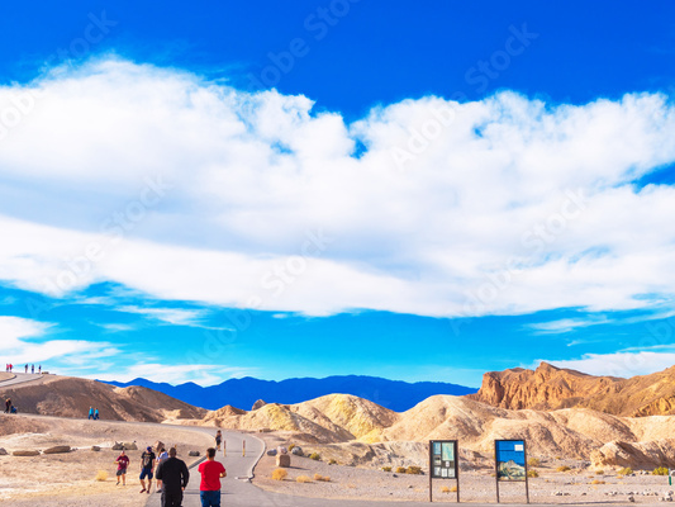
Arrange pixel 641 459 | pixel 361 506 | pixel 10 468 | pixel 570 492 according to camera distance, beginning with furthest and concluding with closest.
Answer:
pixel 641 459 → pixel 10 468 → pixel 570 492 → pixel 361 506

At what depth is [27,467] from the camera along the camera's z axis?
39.7 metres

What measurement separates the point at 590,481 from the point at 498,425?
31.2 metres

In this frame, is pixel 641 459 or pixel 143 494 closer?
pixel 143 494

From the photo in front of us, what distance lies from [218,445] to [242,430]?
23773 millimetres

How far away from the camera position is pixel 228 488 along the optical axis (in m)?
27.8

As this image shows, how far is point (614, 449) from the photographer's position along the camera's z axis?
51502 mm

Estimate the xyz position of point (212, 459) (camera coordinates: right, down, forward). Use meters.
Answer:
(-2.71, 4.52, 14.86)

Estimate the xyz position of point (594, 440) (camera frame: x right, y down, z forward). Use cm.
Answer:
(2717, 1981, 6933)

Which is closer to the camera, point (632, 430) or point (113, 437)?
point (113, 437)

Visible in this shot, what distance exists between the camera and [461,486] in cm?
3552

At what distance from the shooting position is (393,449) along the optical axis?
56.3 meters

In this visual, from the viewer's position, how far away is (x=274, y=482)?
32474 millimetres

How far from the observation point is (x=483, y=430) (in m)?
73.2

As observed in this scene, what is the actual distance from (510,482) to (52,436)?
36413 mm

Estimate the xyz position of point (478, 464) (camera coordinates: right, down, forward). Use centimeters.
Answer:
(1123, 1682, 5271)

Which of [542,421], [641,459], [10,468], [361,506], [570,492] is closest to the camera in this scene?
[361,506]

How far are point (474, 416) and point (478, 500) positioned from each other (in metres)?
51.1

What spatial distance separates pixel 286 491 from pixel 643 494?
15.8 meters

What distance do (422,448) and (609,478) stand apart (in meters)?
18.3

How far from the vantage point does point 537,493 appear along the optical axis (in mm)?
30741

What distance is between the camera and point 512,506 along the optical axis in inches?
935

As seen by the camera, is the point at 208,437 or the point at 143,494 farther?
the point at 208,437
